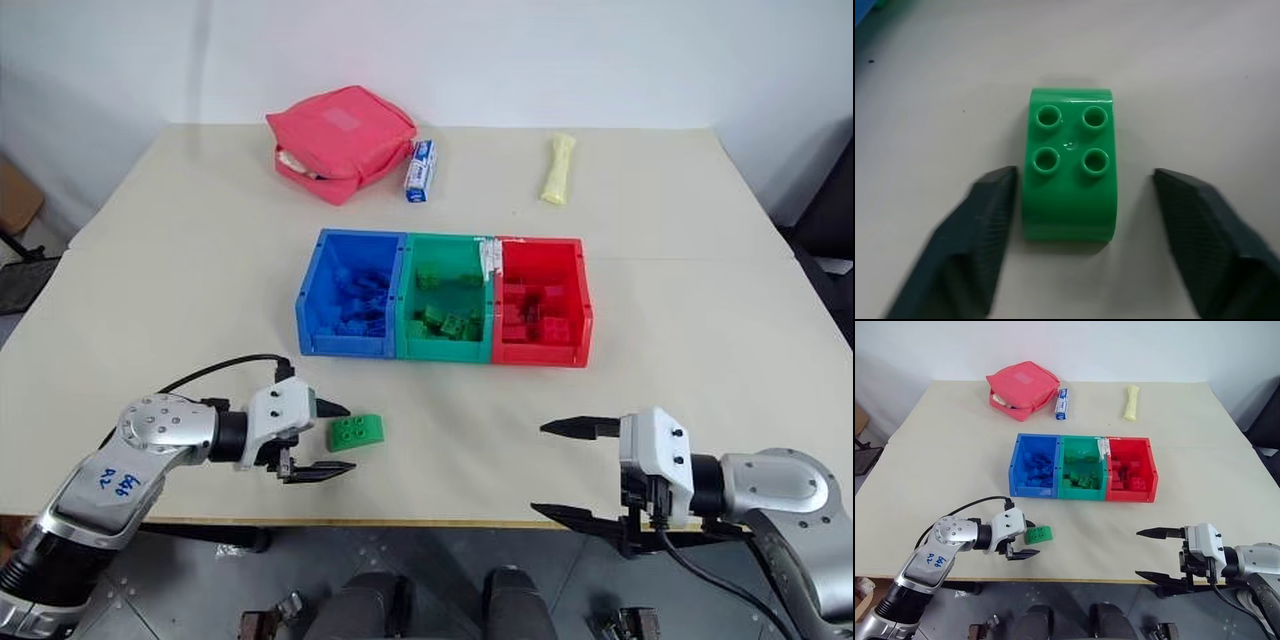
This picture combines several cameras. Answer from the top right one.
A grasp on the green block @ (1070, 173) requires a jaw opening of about three centimetres.
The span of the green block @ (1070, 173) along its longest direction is five centimetres.
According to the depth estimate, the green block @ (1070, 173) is eight centimetres from the camera.
